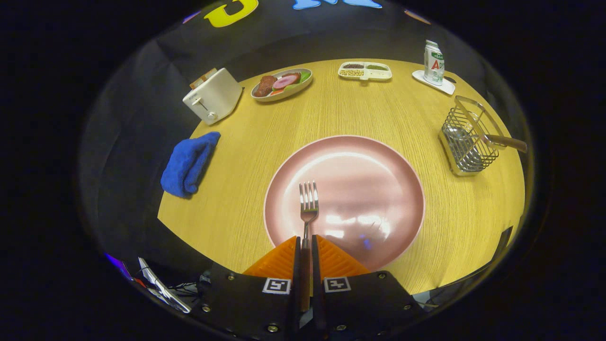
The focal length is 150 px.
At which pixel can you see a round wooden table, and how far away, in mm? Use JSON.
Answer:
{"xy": [378, 108], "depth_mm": 262}

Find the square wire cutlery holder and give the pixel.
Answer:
(466,142)

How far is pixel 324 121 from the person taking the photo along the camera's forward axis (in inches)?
11.24

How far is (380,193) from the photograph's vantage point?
183 mm

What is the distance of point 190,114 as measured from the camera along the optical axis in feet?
2.371

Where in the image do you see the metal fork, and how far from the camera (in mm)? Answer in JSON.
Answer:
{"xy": [308, 203], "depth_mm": 204}

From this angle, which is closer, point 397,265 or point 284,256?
point 284,256

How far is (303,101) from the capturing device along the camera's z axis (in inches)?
13.46

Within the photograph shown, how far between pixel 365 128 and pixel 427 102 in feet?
0.653

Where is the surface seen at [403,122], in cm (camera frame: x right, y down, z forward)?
(17.7, -11.5, 23.0)

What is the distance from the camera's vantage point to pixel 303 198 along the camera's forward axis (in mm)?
210

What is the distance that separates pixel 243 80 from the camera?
0.634 m

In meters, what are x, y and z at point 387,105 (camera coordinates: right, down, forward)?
(0.168, -0.171, 0.261)

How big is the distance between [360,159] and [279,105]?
28.4 centimetres

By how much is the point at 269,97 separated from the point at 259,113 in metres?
0.058

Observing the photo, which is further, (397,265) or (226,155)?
(226,155)

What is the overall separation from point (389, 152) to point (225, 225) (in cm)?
29.6

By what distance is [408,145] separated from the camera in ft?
0.682

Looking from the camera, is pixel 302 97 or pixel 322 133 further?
pixel 302 97

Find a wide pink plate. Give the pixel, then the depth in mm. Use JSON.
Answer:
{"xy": [378, 189], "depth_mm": 185}

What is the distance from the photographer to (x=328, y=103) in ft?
1.018
